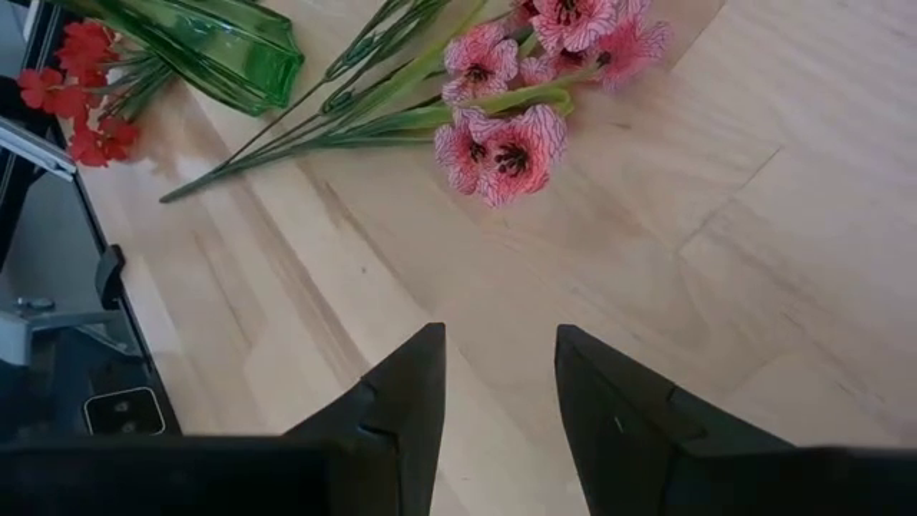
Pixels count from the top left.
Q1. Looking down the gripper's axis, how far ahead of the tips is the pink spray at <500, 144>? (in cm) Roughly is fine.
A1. around 5 cm

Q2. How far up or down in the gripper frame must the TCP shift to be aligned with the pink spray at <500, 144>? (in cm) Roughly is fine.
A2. up: 4 cm

